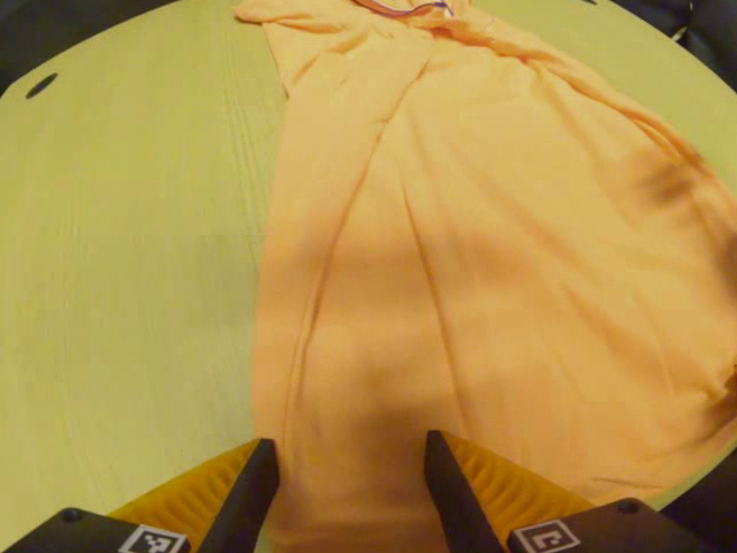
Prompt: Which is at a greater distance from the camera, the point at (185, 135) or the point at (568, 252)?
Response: point at (185, 135)

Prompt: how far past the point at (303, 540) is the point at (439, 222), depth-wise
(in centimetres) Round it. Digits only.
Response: 6

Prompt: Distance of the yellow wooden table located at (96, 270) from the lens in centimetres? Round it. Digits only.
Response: 17

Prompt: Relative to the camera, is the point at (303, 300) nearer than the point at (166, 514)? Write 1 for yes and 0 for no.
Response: 0

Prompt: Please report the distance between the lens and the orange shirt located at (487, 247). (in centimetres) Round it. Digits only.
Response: 17

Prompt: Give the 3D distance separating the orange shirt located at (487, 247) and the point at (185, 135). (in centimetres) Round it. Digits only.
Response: 21

